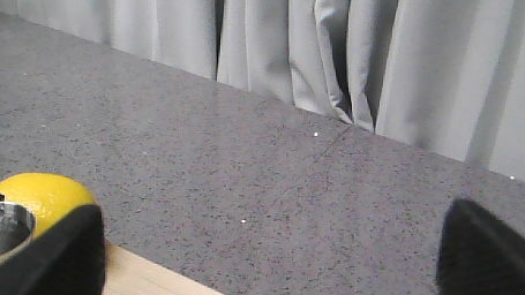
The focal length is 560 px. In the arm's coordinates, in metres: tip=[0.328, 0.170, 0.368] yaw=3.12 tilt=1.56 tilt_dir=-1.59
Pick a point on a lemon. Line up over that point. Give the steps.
Lemon: pixel (50, 195)
Where the gripper would land: below the image
Offset right in the image: about -0.147 m
Offset up in the image: about 0.237 m
Image right, in the arm's axes = (cos(yaw), sin(yaw)) = (cos(3.12), sin(3.12)) = (-1.000, 0.022)
Image up, in the arm's axes = (-sin(yaw), cos(yaw)) = (-0.022, -1.000)
Move = offset right * image right + offset up * image up = -0.147 * (-1.000, 0.022) + 0.237 * (-0.022, -1.000) = (0.142, -0.240) m
Goal = tip + move = (0.328, 0.170) + (0.142, -0.240) = (0.470, -0.070) m
Length of the move = sqrt(0.142^2 + (-0.240)^2) = 0.279 m
Lined up to begin with (within 0.02 m)? 0.279 >= 0.02, so no
